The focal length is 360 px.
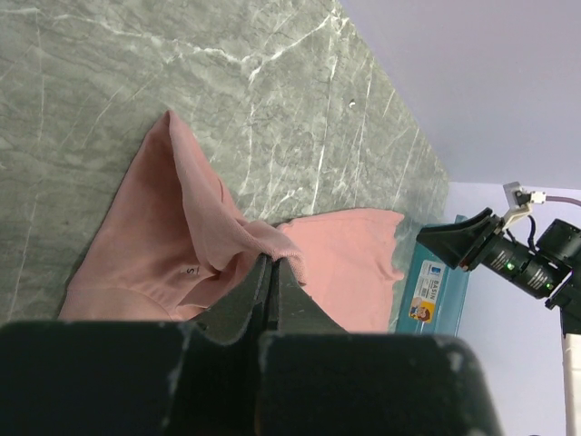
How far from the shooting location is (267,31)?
1.098ft

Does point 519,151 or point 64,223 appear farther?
point 519,151

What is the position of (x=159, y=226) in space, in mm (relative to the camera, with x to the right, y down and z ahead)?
(-96, 5, 261)

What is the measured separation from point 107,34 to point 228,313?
0.221m

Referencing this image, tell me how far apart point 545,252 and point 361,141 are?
1.073 ft

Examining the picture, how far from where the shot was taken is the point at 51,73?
0.202 m

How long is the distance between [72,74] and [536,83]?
564 millimetres

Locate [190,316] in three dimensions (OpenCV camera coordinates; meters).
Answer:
(-0.080, 0.077, 0.285)

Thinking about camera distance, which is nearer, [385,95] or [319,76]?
[319,76]

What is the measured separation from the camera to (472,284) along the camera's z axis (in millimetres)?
909

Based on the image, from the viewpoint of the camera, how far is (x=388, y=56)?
0.510 meters

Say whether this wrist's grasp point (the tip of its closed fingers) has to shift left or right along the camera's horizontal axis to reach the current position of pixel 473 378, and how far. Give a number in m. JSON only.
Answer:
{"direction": "right", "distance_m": 0.022}

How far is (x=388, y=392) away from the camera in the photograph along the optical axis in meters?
0.030

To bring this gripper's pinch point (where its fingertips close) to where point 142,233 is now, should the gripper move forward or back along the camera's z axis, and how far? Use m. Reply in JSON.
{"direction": "forward", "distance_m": 0.103}

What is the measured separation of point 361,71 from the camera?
0.490 m

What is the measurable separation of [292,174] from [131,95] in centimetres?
19.5

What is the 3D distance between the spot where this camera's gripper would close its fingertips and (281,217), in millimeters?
243

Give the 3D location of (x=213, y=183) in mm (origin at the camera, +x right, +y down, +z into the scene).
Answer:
(-63, -30, 297)

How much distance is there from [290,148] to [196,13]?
0.523 feet

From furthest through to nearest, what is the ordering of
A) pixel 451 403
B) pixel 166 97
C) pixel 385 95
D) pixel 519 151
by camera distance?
pixel 519 151, pixel 385 95, pixel 166 97, pixel 451 403

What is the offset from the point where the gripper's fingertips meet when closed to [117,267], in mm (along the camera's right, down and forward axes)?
(-110, 14, 90)

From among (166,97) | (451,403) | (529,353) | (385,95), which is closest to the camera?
(451,403)

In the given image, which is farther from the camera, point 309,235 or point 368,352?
point 309,235

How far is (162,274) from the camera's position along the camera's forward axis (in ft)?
0.867

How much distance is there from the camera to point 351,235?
52.6 cm

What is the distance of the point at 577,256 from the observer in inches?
20.17

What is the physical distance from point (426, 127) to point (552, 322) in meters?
0.539
